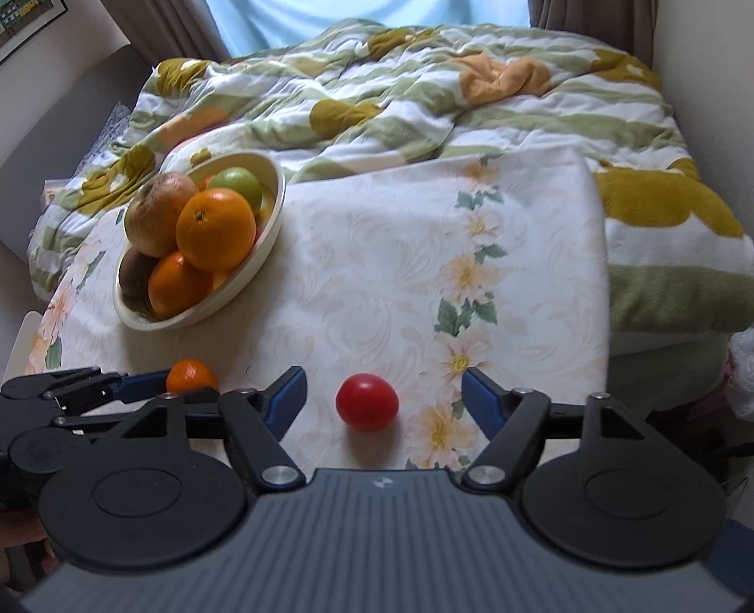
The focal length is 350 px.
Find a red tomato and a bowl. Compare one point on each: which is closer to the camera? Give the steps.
Red tomato: at (366, 402), depth ≈ 16.8 cm
Bowl: at (276, 208), depth ≈ 24.3 cm
Depths: 16.8 < 24.3
Answer: red tomato
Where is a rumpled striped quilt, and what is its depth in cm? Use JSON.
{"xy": [424, 95], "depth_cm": 56.9}
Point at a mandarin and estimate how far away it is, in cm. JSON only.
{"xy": [191, 376], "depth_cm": 19.3}
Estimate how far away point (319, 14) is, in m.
1.089
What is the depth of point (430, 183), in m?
0.273
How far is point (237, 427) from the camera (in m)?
0.073
